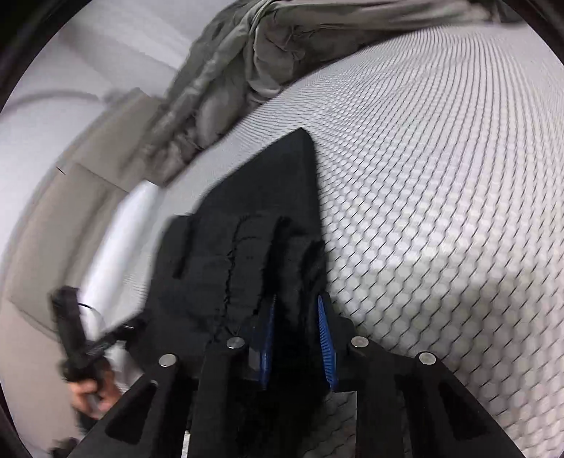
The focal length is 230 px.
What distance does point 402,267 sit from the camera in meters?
0.124

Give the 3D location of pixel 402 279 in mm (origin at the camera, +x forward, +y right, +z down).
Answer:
(121, 72, 30)

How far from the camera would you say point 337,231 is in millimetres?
175

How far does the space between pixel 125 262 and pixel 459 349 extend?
100.7 cm

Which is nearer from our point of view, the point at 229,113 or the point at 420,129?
the point at 420,129

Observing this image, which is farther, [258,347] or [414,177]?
[414,177]

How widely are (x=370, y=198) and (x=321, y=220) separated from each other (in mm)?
47

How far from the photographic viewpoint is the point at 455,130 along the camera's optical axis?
0.140 metres

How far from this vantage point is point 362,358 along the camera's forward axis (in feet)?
0.212

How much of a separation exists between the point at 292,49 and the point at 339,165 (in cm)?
57.1

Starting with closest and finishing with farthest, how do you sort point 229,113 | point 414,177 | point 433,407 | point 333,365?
point 433,407, point 333,365, point 414,177, point 229,113

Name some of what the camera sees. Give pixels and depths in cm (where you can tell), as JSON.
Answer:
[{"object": "pants", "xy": [248, 242]}, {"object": "mattress", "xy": [449, 212], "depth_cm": 11.8}]

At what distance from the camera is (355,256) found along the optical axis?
15.2 centimetres

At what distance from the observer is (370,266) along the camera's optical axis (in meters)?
0.141

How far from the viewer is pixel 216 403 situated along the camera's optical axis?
0.048 meters

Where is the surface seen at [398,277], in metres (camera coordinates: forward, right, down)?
(0.123, 0.071, 0.029)

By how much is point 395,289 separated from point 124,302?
31.83 inches

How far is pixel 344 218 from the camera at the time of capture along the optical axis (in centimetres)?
17.6
